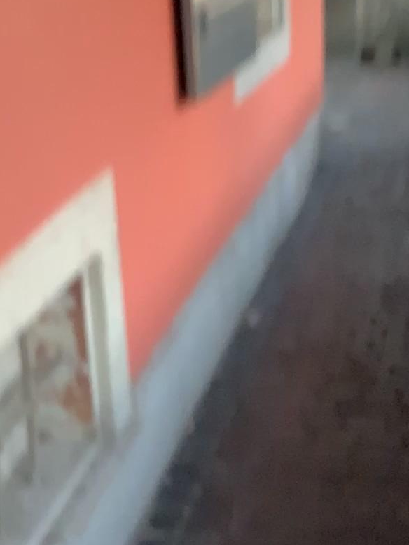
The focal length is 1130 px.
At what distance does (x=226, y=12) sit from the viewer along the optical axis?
10.4 ft

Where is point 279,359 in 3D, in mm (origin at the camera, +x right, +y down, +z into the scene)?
(214, 250, 3231)

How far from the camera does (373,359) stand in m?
3.19

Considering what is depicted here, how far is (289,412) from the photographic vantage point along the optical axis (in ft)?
9.54

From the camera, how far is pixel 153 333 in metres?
2.82

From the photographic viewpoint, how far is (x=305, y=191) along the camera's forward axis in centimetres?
485

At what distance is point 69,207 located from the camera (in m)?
2.06

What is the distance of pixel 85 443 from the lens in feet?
7.74

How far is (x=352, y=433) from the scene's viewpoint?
2.78 m

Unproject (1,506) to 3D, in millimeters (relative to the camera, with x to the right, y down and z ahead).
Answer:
(-351, 404, 1933)

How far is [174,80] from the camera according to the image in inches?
111
